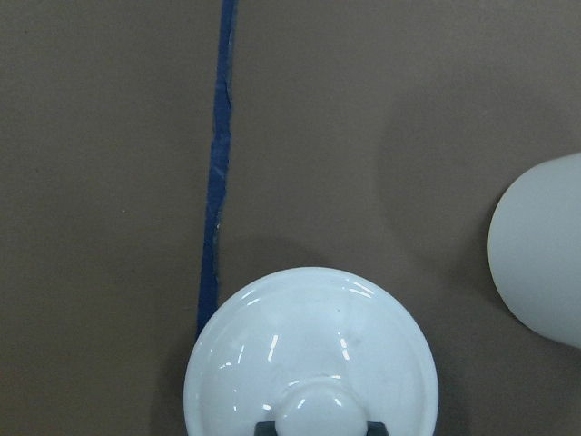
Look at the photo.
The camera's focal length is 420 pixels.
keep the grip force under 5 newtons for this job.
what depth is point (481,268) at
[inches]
approx. 8.8 in
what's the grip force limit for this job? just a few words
5 newtons
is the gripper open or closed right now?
can't tell, it's barely in view
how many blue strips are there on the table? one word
one
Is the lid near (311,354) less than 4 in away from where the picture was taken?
no
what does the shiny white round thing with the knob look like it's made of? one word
ceramic
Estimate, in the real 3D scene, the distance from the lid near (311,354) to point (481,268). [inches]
approx. 4.4 in
